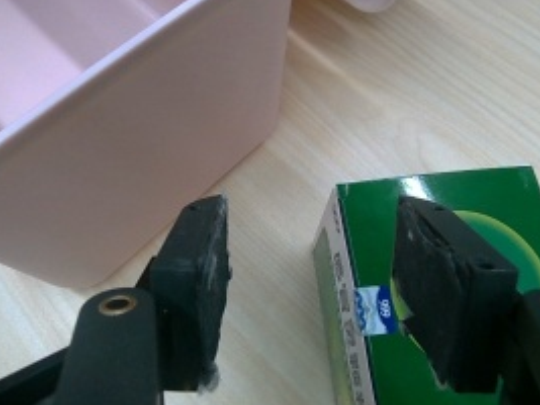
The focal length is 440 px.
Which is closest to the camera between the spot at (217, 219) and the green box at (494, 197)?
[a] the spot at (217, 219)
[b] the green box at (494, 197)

a

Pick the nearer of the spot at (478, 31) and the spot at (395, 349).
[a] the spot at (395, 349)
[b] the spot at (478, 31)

a

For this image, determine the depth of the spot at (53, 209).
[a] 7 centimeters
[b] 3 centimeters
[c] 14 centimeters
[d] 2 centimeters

c

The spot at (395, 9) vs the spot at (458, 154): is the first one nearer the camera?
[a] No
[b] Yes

a

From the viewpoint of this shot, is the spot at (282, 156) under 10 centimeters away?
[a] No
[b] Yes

a

